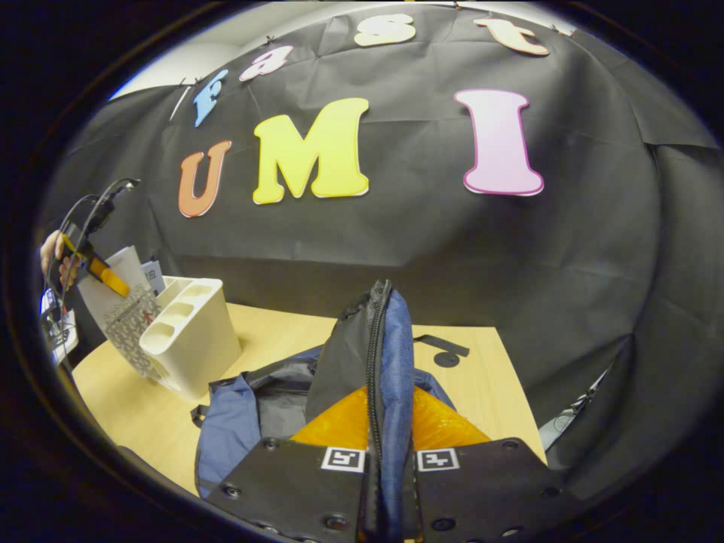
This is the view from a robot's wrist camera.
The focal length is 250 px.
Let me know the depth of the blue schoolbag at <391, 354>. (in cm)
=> The blue schoolbag at <391, 354> sits 12.8 centimetres from the camera.
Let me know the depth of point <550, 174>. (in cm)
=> Point <550, 174> sits 34.3 centimetres from the camera.
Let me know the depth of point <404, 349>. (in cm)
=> Point <404, 349> sits 13.1 centimetres from the camera.
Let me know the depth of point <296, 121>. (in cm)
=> Point <296, 121> sits 53.0 centimetres from the camera.
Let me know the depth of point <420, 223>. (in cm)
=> Point <420, 223> sits 47.9 centimetres from the camera.
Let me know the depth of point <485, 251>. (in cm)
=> Point <485, 251> sits 45.3 centimetres from the camera.
